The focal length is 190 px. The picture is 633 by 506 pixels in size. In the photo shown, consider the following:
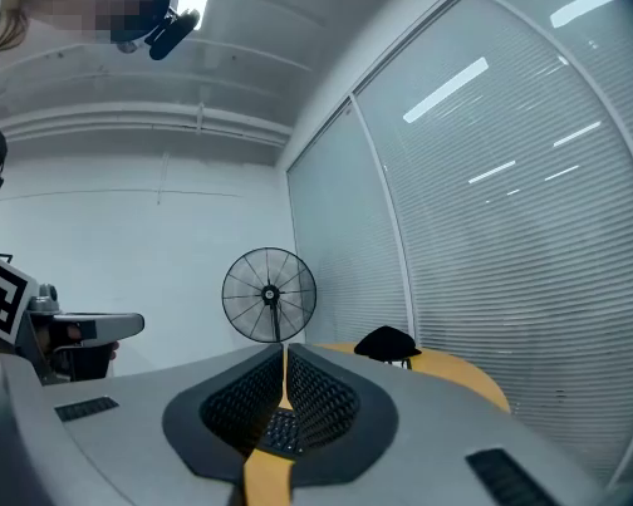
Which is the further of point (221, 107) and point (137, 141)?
point (221, 107)

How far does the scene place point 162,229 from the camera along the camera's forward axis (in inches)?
55.74

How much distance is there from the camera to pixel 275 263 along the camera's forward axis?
1.516 metres

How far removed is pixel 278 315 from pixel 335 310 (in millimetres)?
471

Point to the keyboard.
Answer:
(276, 431)

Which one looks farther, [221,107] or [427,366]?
[221,107]

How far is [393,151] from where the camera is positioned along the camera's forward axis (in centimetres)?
96.0

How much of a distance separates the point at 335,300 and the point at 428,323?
26.96 inches

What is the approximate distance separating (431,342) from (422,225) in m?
0.557

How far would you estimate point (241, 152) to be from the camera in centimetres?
207.2

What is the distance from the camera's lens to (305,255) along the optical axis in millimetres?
1724

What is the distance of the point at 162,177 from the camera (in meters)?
1.494

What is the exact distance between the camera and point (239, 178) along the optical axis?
1.960 meters

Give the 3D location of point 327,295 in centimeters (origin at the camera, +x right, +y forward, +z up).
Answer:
(8.6, 146.8, -33.3)

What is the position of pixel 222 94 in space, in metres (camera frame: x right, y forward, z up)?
(-1.129, 1.791, 2.013)

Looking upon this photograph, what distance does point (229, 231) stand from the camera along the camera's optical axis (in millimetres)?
1753

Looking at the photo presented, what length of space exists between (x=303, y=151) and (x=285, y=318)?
155.1 cm
